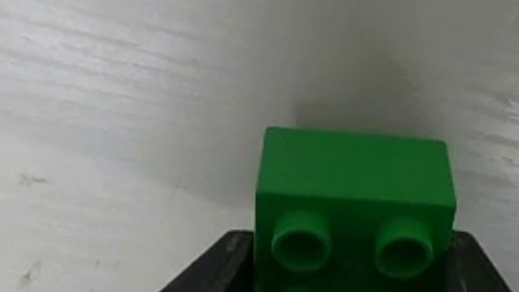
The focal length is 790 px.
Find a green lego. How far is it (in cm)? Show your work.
Pixel: (353, 228)
Edges: (255, 232), (448, 246)
Apparent size = √((448 − 255)² + (246 − 232)²) = 194 px
Real size ≈ 3.2 cm
Depth = focal length × real size ÷ apparent size = 790 × 3.2 ÷ 194 = 13.0 cm
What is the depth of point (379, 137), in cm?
14.2
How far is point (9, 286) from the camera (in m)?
0.170
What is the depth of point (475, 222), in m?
0.161
